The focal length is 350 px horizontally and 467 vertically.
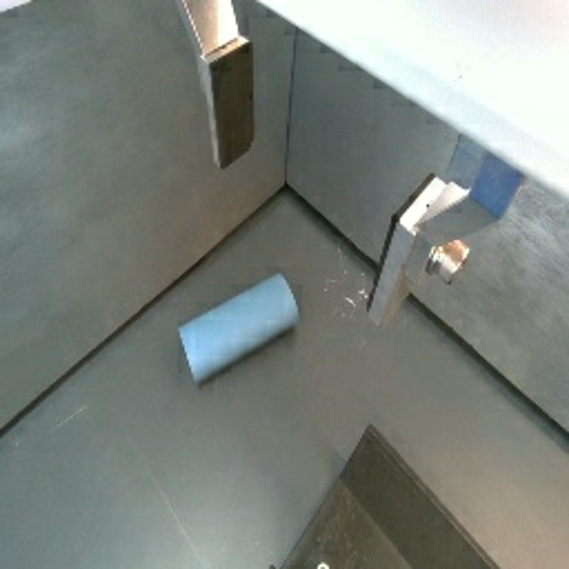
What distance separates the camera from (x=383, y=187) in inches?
13.77

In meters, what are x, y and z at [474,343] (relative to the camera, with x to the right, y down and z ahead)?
(0.175, 0.038, 0.307)

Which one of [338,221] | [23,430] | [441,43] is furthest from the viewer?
[338,221]

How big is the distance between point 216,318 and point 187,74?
18.6 cm

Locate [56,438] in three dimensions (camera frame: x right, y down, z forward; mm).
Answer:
(-180, 93, 280)

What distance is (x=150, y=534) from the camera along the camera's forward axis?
0.249 m

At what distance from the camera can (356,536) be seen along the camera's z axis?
243mm

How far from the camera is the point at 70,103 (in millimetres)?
291

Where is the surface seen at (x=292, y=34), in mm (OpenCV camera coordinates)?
(17, -221, 402)

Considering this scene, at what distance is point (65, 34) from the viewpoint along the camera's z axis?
288 millimetres

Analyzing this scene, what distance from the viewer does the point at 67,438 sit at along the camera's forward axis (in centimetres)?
28.0

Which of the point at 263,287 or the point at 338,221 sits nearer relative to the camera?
the point at 263,287

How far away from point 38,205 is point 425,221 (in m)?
0.302

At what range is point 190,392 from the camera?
0.299 meters

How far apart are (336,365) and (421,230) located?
21.4cm

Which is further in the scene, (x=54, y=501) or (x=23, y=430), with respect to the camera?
(x=23, y=430)

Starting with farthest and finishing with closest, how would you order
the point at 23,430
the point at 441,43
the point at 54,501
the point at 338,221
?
the point at 338,221, the point at 23,430, the point at 54,501, the point at 441,43

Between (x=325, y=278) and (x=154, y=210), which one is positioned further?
(x=325, y=278)

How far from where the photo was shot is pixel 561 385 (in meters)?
0.277

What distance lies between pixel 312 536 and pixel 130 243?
241 mm

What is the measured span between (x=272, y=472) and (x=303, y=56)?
33.5cm

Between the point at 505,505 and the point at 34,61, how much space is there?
45.0cm

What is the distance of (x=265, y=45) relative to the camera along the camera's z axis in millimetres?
385
